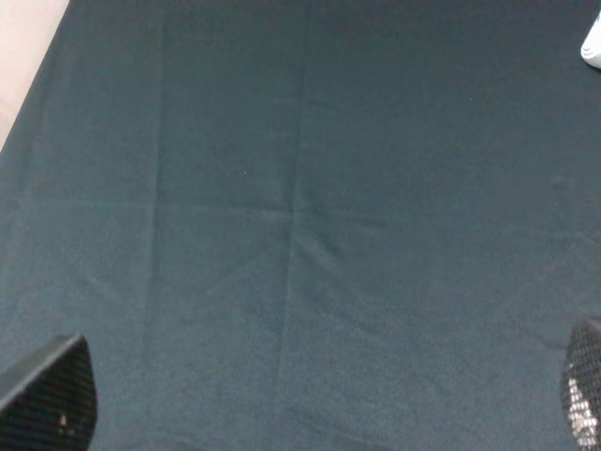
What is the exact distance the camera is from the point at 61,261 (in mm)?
399

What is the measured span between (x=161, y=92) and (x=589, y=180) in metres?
0.351

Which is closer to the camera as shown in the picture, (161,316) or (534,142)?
(161,316)

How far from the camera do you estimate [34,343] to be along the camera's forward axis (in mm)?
368

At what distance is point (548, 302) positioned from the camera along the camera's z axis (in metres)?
0.389

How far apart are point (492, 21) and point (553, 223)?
226 mm

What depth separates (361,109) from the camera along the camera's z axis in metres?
0.481

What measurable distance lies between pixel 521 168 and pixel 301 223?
179mm

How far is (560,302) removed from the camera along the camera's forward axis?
38.9 centimetres

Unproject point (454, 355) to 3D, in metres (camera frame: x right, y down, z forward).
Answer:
(0.099, 0.085, 0.368)

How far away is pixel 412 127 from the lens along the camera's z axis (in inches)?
18.56

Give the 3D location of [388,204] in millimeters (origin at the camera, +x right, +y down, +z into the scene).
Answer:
(67, -14, 430)

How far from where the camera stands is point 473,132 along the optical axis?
18.45 inches

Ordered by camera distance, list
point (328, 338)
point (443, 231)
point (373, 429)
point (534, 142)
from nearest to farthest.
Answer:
1. point (373, 429)
2. point (328, 338)
3. point (443, 231)
4. point (534, 142)

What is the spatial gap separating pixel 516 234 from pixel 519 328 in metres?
0.073

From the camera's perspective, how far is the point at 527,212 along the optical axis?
427 mm

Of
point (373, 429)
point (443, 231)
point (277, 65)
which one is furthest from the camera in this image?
point (277, 65)

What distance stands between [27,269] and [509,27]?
0.461 metres

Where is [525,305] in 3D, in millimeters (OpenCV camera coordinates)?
(152, 56, 387)

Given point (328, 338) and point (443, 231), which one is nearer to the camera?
point (328, 338)

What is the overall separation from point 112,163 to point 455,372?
29.4 centimetres

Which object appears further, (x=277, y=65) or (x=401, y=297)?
(x=277, y=65)

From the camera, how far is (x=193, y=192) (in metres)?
0.432
